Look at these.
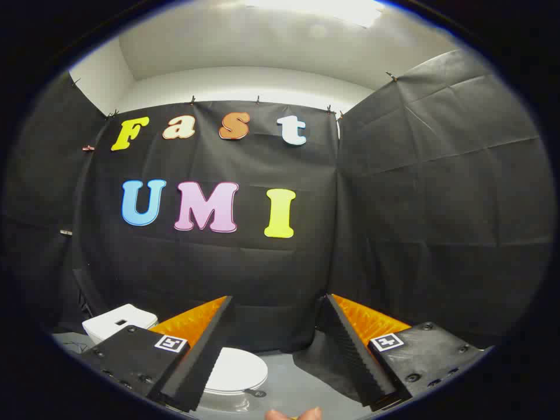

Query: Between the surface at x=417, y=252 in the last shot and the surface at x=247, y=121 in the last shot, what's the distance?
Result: 131.2 cm
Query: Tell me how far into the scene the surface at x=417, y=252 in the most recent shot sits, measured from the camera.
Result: 59.9 cm
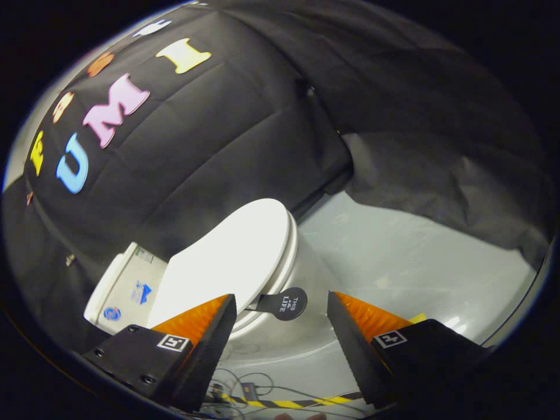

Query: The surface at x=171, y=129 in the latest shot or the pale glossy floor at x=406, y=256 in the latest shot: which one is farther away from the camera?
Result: the surface at x=171, y=129 in the latest shot
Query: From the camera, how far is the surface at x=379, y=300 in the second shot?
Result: 43.0 cm
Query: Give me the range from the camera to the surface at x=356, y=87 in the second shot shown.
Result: 48.0 cm
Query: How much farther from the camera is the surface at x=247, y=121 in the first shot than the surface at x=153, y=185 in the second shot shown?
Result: 47.7 cm
